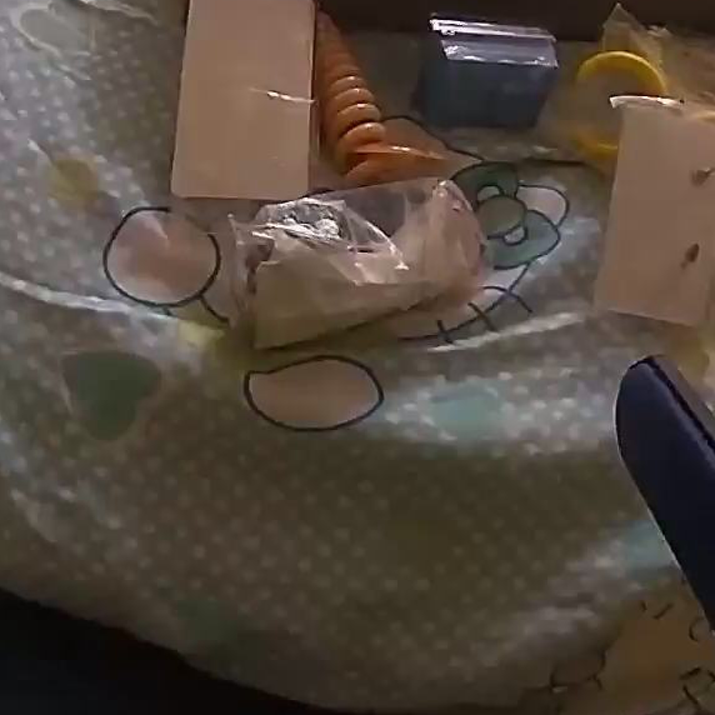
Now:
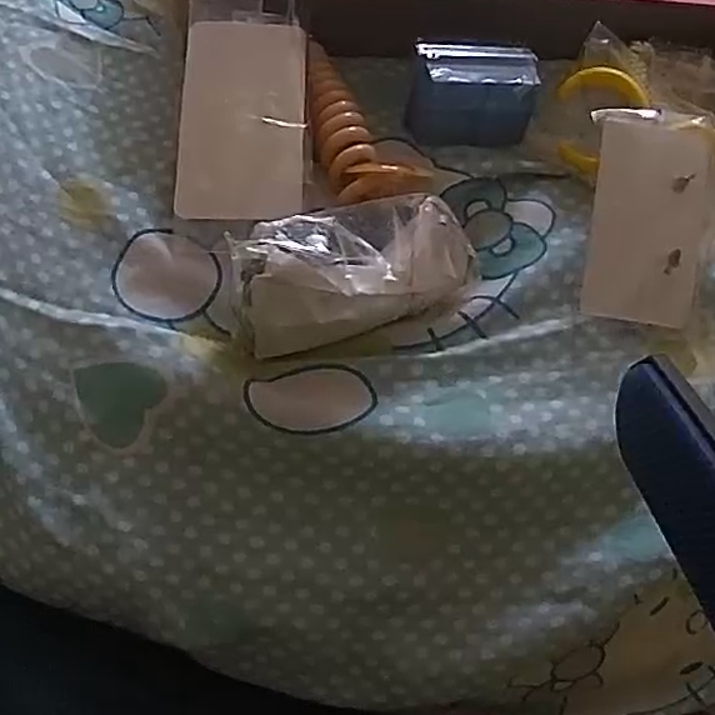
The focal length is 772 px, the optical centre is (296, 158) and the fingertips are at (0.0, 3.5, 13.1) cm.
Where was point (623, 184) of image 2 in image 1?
[642, 175]
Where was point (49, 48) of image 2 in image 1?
[40, 11]
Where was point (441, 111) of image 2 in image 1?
[456, 92]
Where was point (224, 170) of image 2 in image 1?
[226, 147]
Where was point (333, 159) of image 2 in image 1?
[340, 137]
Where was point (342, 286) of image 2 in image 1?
[351, 275]
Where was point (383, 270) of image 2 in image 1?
[394, 259]
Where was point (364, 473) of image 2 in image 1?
[367, 472]
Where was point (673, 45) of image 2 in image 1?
[690, 32]
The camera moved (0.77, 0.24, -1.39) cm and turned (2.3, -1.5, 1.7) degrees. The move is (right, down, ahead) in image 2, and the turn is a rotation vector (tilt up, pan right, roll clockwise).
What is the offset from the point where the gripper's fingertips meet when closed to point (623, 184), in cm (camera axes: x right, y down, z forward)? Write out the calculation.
Match in image 1: (642, 175)
Lens distortion: too large to triangulate
Depth by eye: about 23.0 cm
Right of the camera: about 10.4 cm
Down from the camera: about 0.8 cm
Offset = (right, down, depth) - fingertips = (10.4, 0.8, 23.0) - (0.0, 3.5, 13.1) = (10.4, -2.7, 9.9) cm
Between the fingers? no
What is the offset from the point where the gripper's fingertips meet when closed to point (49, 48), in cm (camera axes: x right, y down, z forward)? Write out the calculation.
Match in image 1: (40, 11)
Lens distortion: too large to triangulate
Depth by eye: about 28.6 cm
Right of the camera: about -9.5 cm
Down from the camera: about -4.3 cm
Offset = (right, down, depth) - fingertips = (-9.5, -4.3, 28.6) - (0.0, 3.5, 13.1) = (-9.5, -7.8, 15.5) cm
Between the fingers? no
